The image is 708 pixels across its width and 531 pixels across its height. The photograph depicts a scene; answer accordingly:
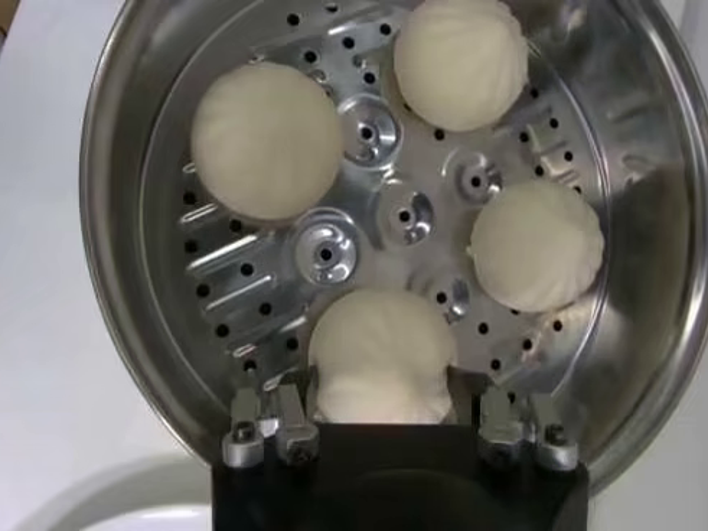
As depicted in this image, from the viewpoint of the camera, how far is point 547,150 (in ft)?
0.952

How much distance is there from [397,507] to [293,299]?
5.69 inches

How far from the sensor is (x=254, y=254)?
0.820ft

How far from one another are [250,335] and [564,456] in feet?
0.527

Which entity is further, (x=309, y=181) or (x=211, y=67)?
(x=211, y=67)

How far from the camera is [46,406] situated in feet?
1.164

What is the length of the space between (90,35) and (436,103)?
303mm

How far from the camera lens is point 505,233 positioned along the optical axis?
251 millimetres

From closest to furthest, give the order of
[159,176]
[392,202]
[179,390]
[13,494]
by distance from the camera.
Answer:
[179,390] < [159,176] < [392,202] < [13,494]

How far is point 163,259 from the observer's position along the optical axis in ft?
0.763

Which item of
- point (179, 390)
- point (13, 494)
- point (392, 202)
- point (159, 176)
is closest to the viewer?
point (179, 390)

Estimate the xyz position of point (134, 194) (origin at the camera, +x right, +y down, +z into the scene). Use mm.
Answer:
(-99, -32, 213)

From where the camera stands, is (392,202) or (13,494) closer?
(392,202)

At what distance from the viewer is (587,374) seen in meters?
0.274

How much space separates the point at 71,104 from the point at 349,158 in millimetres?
257

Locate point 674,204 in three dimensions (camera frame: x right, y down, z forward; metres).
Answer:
(0.170, -0.032, 0.246)

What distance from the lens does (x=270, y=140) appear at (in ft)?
0.675

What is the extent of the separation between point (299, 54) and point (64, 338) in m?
0.275

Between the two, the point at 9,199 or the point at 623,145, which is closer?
the point at 623,145

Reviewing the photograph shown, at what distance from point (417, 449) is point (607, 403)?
14.0 centimetres

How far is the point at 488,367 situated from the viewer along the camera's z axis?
275mm

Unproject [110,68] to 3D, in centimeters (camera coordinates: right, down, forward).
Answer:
(-9.2, -7.4, 17.8)

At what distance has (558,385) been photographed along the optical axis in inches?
11.14
